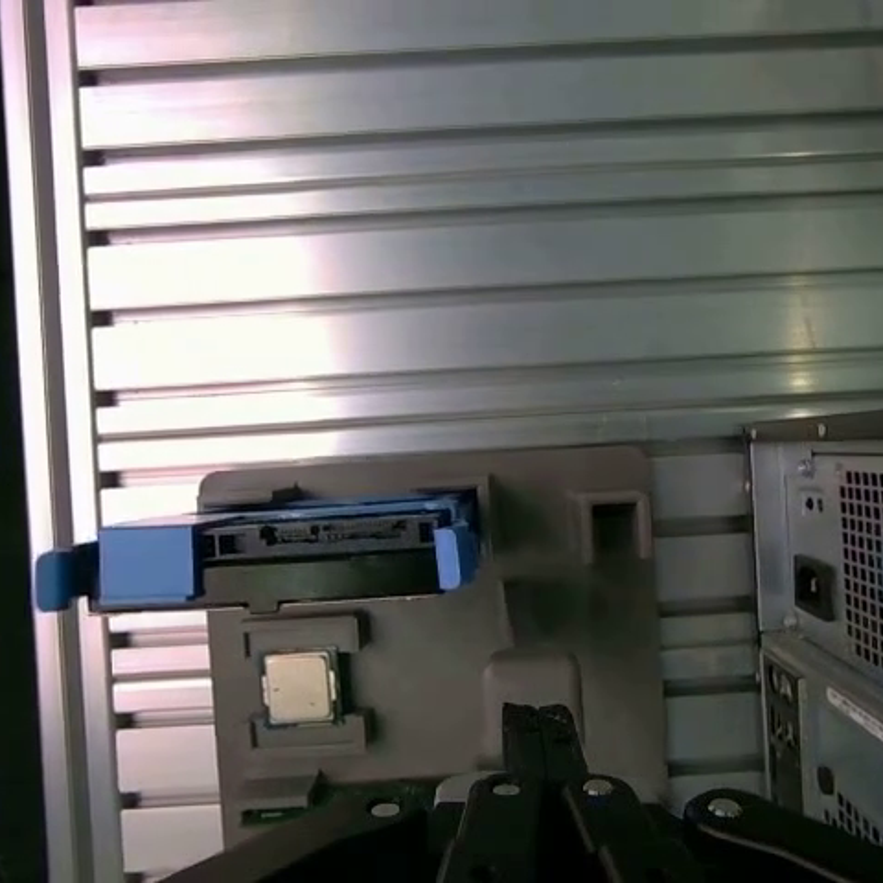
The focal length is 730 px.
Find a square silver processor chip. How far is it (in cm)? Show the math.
Pixel: (297, 679)
Edges: (264, 690), (336, 685)
Span in pixels = √((336 - 264)² + (690 - 685)²) = 72 px
Actual span ≈ 3.3 cm
Depth = focal length × actual span / span in pixels = 730 × 3.3 / 72 = 33.5 cm
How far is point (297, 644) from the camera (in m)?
0.340
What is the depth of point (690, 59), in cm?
35.7
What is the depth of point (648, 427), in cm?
35.8
